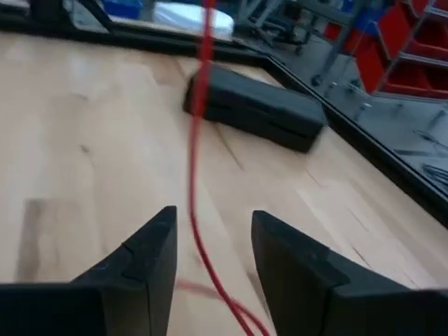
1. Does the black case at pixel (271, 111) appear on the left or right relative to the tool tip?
right
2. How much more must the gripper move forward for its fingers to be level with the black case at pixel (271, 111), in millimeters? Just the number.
226
